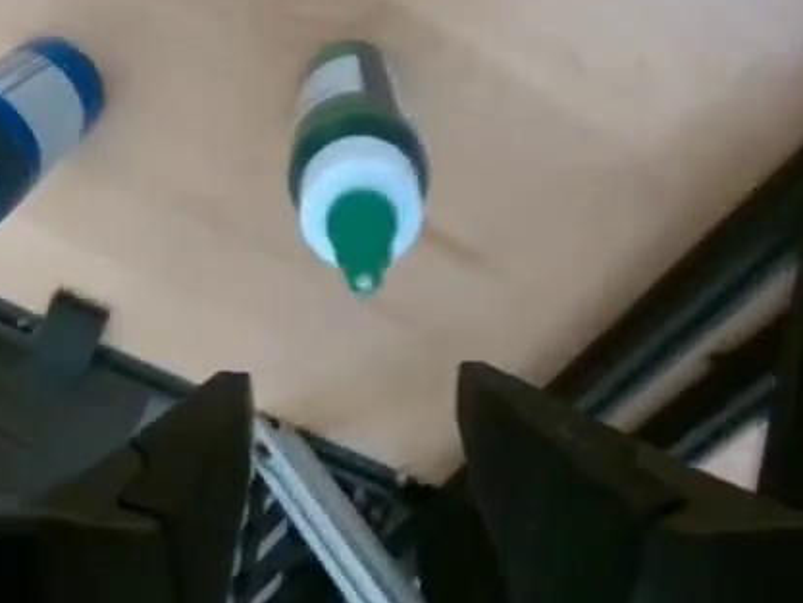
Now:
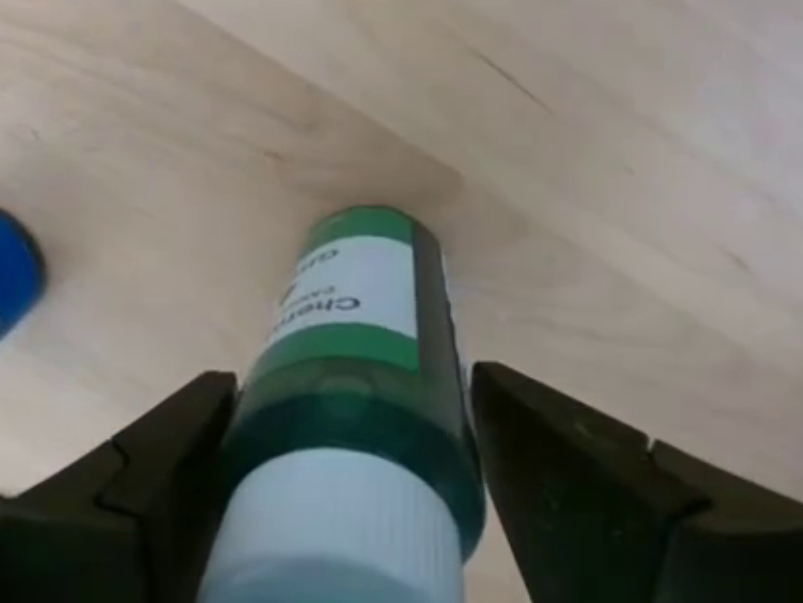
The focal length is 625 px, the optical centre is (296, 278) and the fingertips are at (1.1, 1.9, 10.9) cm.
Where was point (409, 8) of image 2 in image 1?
out of view
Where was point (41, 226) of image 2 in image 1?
[102, 57]
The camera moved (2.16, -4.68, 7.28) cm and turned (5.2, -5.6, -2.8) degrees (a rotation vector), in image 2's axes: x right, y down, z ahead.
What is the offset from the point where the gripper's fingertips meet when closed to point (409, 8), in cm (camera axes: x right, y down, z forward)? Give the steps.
Match in image 1: out of view, so can't triangulate
Estimated depth ~ 12.2 cm
Right of the camera = (x - centre x) * depth / focal length = (409 - 296) * 12.2 / 625 = 2.2 cm
Down from the camera = (y - centre y) * depth / focal length = (8 - 278) * 12.2 / 625 = -5.3 cm
Offset = (right, down, depth) - fingertips = (2.2, -5.3, 12.2) - (1.1, 1.9, 10.9) = (1.1, -7.2, 1.3) cm
Between the fingers? no
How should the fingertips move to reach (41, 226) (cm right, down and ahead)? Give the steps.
Match in image 1: (102, 57)
Lens distortion: small
Corrected for the turn = (102, 57) rotated by (-5.2, 5.6, 2.8) degrees = (181, 116)
Shift in x = 181 - 41 = 140 px
Pixels from centre = 181 - 296 = -115 px
Depth = (focal length * move right - pixels from centre * move ahead) / shift = (625 * 2.16 - (-115) * 7.28) / 140 = (1350 - (-837.2)) / 140 = 2187.2 / 140 = 15.6 cm
Right of the camera = (x - centre x) * depth / focal length = (41 - 296) * 15.6 / 625 = -6.4 cm
Down from the camera = (y - centre y) * depth / focal length = (226 - 278) * 15.6 / 625 = -1.3 cm
Offset = (right, down, depth) - fingertips = (-6.4, -1.3, 15.6) - (1.1, 1.9, 10.9) = (-7.5, -3.2, 4.7) cm
Between the fingers? no
